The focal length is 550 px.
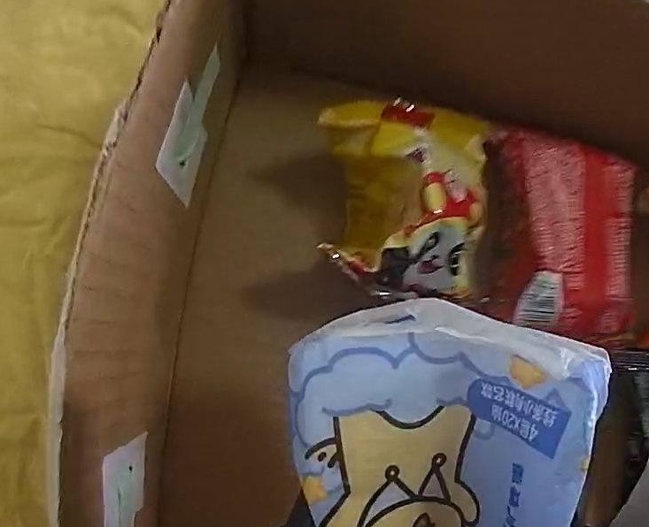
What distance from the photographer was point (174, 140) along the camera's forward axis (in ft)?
0.53

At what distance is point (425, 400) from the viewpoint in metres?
0.10

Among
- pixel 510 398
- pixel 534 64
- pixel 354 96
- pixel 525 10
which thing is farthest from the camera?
pixel 354 96

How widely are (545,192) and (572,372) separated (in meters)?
0.14

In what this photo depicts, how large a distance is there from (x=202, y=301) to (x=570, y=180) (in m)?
0.16

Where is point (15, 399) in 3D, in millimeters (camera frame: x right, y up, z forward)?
(-142, -54, 211)

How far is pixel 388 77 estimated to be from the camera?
0.721ft

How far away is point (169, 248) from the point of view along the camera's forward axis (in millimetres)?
183

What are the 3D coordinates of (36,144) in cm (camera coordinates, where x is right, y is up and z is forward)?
(-13.8, 5.9, 22.8)

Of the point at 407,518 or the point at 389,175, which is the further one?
the point at 389,175

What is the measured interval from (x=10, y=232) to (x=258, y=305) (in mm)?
125

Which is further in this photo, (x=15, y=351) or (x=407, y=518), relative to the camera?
(x=15, y=351)

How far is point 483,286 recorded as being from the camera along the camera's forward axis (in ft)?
0.73

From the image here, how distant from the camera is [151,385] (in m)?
0.18

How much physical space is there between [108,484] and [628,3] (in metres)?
0.22

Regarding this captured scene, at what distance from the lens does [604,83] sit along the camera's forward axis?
0.18m

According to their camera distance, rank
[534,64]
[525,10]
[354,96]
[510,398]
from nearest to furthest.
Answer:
[510,398] < [525,10] < [534,64] < [354,96]

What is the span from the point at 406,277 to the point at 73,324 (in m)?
0.11

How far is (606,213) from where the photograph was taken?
0.673 feet

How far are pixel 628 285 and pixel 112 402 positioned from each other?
199mm

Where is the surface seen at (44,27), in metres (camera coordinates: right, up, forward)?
(-0.150, 0.126, 0.238)

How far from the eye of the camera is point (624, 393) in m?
0.22

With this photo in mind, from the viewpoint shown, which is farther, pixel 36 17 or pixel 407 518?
pixel 36 17
